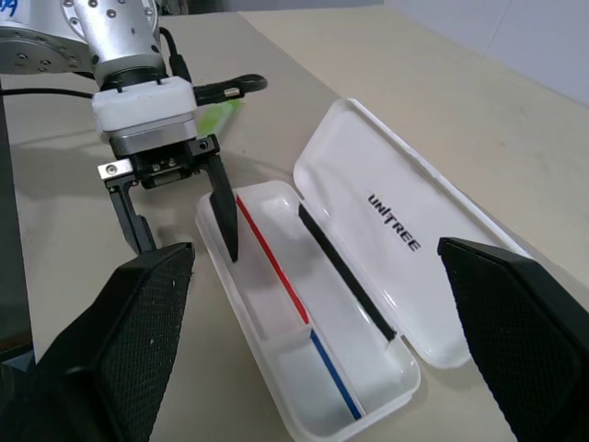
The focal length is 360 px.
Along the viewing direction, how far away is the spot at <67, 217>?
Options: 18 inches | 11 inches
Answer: 11 inches
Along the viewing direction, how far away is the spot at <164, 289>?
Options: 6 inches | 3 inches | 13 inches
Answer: 3 inches
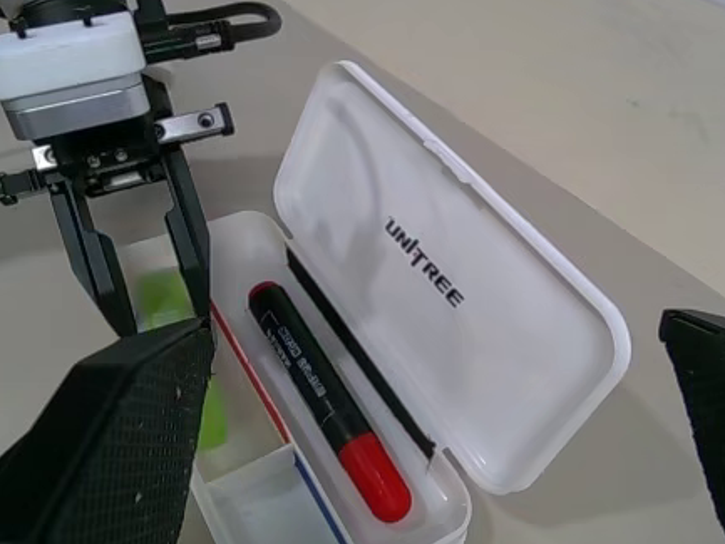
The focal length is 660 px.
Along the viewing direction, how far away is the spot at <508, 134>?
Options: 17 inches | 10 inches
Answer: 17 inches
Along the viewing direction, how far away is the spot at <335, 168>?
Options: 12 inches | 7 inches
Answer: 12 inches
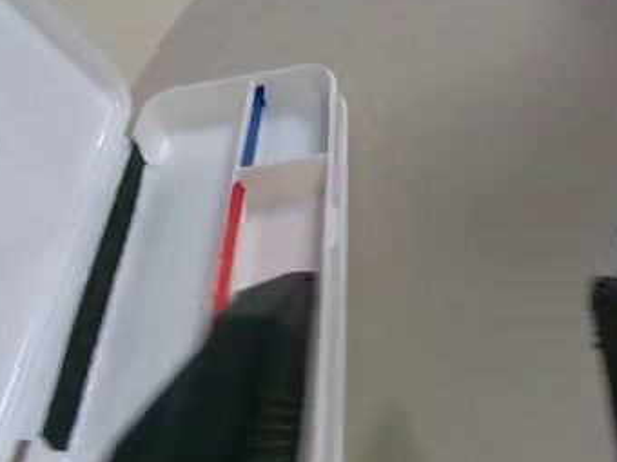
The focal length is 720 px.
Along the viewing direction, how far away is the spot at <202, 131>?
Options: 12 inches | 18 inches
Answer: 12 inches
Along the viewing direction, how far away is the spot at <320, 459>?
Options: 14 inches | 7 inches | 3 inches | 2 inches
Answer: 7 inches
